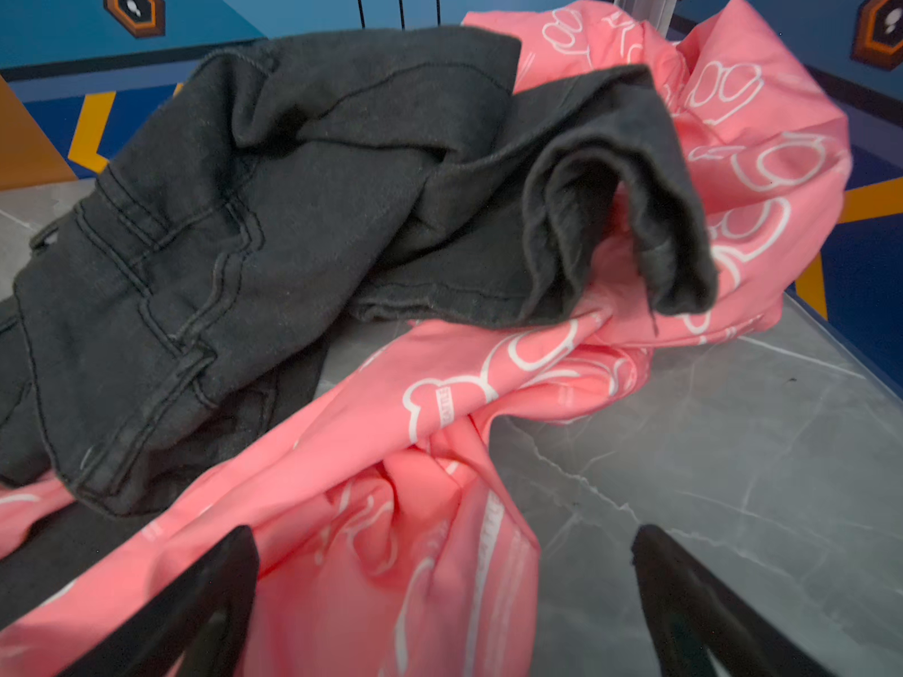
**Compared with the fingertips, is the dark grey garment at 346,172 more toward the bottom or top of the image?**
top

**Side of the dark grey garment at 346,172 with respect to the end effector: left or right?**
left

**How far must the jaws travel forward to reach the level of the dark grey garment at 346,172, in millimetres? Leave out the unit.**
108

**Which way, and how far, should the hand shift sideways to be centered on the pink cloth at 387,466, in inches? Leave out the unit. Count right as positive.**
-0.7

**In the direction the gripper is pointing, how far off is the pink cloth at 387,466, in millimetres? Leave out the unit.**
29

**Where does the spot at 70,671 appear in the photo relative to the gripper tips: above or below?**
below

